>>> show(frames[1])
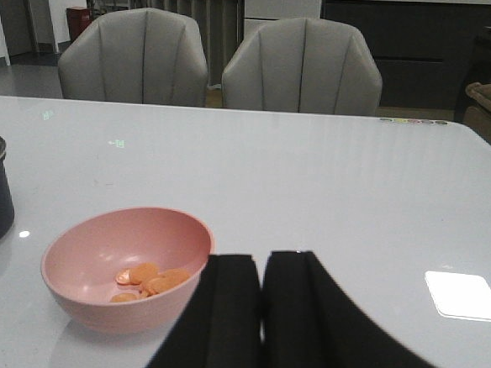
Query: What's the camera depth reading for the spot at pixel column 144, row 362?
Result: 31.6 centimetres
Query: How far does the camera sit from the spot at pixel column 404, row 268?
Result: 42.2 centimetres
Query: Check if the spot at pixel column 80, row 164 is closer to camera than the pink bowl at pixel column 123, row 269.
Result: Nope
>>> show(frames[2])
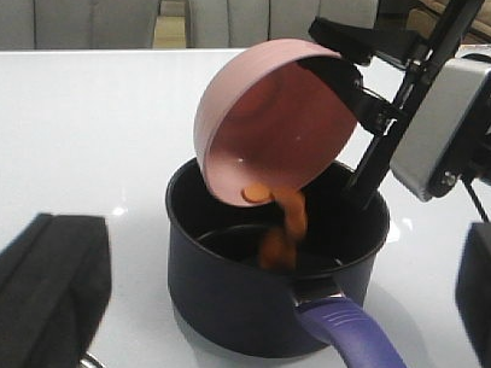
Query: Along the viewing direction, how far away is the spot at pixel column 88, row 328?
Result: 10.3 centimetres
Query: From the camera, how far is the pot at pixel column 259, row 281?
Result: 38.7 centimetres
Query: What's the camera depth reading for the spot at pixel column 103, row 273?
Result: 11.0 centimetres
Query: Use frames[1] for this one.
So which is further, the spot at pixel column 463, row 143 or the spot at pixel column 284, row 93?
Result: The spot at pixel column 284, row 93
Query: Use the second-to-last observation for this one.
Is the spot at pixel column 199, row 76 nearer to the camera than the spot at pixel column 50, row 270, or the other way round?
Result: The spot at pixel column 50, row 270
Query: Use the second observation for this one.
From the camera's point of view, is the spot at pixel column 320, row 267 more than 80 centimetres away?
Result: Nope
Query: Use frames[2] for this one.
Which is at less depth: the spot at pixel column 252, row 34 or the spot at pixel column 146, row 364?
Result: The spot at pixel column 146, row 364
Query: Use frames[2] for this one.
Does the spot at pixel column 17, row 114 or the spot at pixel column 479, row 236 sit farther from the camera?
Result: The spot at pixel column 17, row 114
